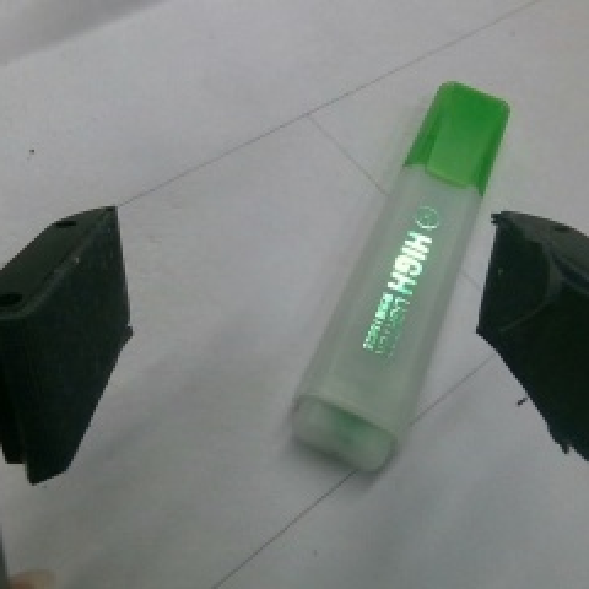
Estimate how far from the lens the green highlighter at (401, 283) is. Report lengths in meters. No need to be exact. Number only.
0.13
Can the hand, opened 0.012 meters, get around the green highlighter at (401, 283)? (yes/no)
no
